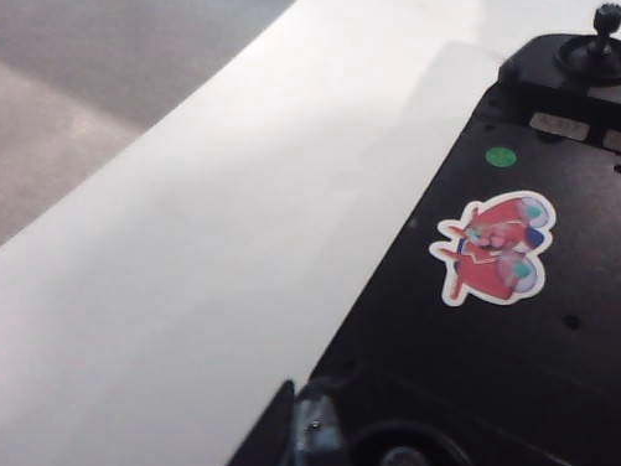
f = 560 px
Report fingertip-to-red cartoon sticker @ (493, 247) range. Give it in centimeters. A rough figure will do. Number only.
9
